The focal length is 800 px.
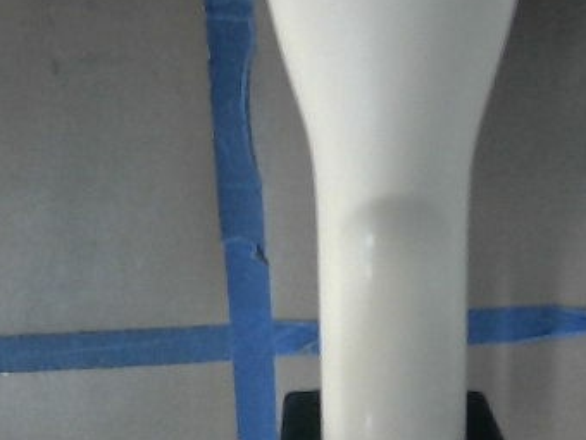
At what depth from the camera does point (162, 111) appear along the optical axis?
0.564 feet

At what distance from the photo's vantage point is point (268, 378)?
0.199 meters

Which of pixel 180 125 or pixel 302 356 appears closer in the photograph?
pixel 180 125

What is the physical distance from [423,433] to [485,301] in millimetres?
71

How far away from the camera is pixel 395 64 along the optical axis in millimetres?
109

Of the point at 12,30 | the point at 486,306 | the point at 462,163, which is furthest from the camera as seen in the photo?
the point at 486,306

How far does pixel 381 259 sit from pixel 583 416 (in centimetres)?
11.5

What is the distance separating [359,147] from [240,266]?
7.8 cm

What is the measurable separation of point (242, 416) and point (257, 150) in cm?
6.9

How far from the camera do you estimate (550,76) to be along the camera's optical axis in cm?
17.1

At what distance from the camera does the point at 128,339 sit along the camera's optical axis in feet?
0.635

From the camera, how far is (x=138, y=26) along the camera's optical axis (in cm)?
16.5

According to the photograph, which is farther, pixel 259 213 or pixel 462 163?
pixel 259 213

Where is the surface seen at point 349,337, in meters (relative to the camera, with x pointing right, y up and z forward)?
(0.009, -0.018, 0.126)

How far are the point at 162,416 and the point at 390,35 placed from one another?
5.06 inches

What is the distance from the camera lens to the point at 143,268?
0.612ft

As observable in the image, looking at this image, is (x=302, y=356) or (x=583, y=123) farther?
(x=302, y=356)

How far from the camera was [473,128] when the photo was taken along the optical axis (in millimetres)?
119

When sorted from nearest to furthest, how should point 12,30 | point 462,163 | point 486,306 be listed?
point 462,163 → point 12,30 → point 486,306

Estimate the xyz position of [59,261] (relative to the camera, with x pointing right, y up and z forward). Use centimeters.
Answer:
(-5.3, -0.9, 18.5)

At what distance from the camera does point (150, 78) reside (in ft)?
0.554

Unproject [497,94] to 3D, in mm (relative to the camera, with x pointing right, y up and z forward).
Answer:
(45, 28, 172)
